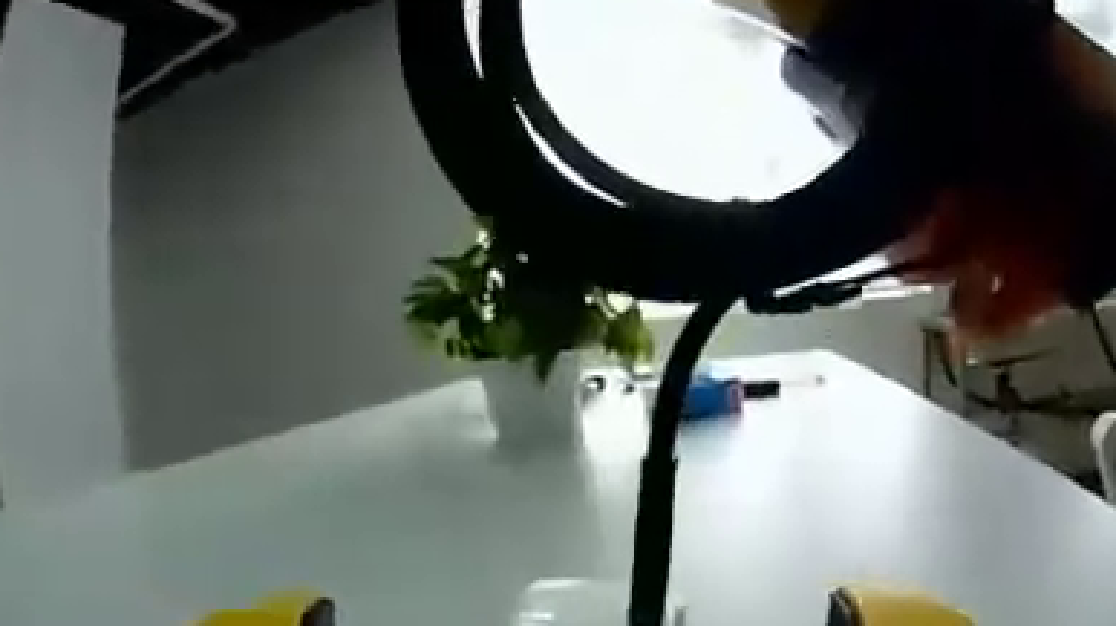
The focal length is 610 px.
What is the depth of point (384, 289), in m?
2.373
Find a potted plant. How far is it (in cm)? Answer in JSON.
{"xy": [503, 315], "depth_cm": 82.1}
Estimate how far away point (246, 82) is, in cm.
249.5
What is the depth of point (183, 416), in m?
2.523
